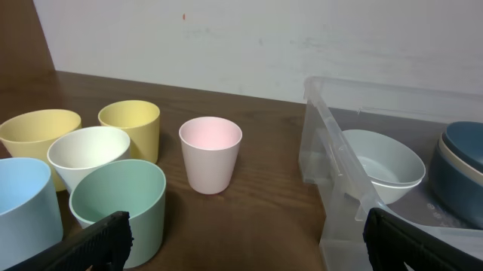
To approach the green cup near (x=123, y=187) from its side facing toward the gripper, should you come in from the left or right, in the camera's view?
Right
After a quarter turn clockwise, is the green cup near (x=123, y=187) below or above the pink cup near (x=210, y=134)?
Above
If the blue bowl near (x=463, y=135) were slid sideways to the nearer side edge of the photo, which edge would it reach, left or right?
Right
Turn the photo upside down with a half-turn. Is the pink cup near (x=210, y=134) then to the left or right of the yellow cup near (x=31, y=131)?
Left
